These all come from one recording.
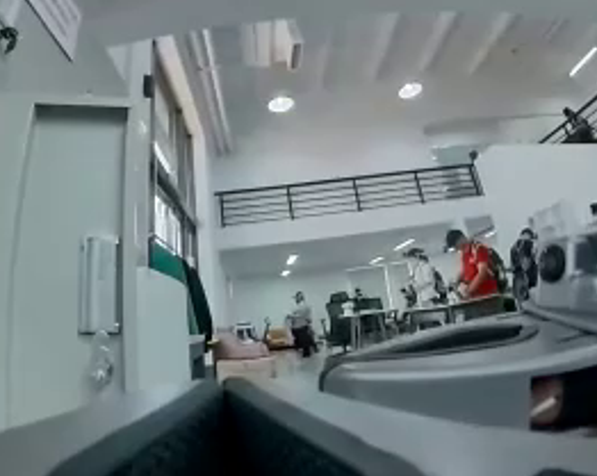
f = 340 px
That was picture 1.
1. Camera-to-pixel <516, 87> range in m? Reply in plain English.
In camera coordinates, pixel <516, 87> has a depth of 7.00 m.
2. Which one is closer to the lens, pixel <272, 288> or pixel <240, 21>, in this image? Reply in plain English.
Between pixel <272, 288> and pixel <240, 21>, the one closer to the camera is pixel <240, 21>.
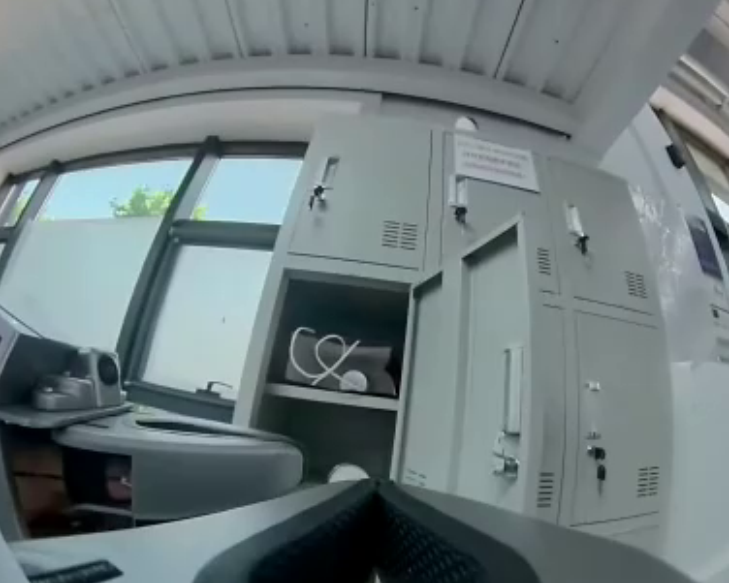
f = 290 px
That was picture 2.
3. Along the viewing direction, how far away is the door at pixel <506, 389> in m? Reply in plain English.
The door at pixel <506, 389> is at a depth of 0.26 m.
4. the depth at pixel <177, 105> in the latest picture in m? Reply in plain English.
The estimated depth of pixel <177, 105> in the latest picture from the camera is 1.45 m.
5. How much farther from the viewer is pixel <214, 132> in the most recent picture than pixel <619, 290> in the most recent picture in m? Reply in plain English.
The depth of pixel <214, 132> in the most recent picture exceeds that of pixel <619, 290> in the most recent picture by 1.10 m.
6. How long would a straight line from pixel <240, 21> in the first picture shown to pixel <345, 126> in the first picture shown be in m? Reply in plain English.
The real-world distance between pixel <240, 21> in the first picture shown and pixel <345, 126> in the first picture shown is approximately 5.77 m.
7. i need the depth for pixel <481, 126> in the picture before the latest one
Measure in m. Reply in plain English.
The distance between the lens and pixel <481, 126> in the picture before the latest one is 7.31 m.
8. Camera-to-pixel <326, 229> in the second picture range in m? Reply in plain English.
The distance between the camera and pixel <326, 229> in the second picture comes out to 0.57 m.
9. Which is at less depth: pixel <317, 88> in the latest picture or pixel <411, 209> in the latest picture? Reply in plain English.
Of pixel <411, 209> in the latest picture and pixel <317, 88> in the latest picture, the one nearer the lens is pixel <411, 209> in the latest picture.
